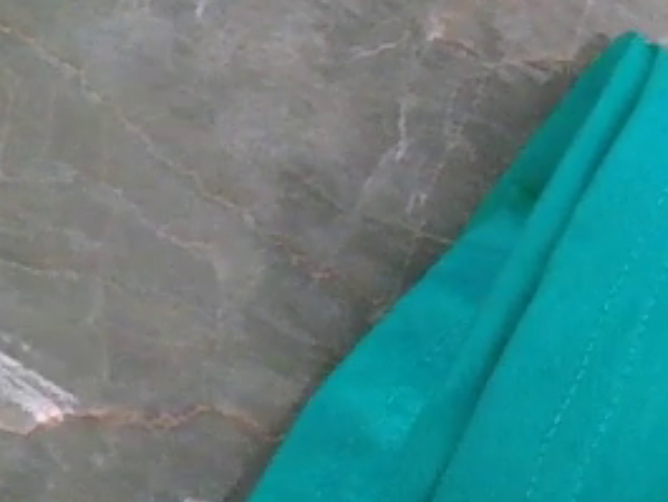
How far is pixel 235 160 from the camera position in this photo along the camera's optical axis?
7.28 inches

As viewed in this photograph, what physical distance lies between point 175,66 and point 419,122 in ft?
0.145

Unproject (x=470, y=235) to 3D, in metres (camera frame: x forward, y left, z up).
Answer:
(0.181, -0.025, 0.003)

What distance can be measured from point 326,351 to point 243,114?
46 mm

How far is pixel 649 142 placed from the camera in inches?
6.66

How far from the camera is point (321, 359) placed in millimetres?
191

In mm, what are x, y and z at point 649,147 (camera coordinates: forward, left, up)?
(169, -55, 18)

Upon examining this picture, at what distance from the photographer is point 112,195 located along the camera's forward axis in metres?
0.188

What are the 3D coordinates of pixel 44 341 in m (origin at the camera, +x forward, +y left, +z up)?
(0.195, 0.053, -0.017)

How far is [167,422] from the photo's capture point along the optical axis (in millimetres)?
196

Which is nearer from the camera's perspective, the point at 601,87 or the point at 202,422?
the point at 601,87

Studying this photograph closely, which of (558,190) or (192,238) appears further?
(192,238)

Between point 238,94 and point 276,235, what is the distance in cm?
2.6

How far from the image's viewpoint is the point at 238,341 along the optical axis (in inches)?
7.55

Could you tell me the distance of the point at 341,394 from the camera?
0.187m

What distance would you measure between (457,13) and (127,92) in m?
0.060

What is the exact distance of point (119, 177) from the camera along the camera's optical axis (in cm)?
18.7

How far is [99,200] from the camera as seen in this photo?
18.9 cm

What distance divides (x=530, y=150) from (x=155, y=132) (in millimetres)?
67

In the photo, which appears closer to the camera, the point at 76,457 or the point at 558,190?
the point at 558,190

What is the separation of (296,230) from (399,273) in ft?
0.068
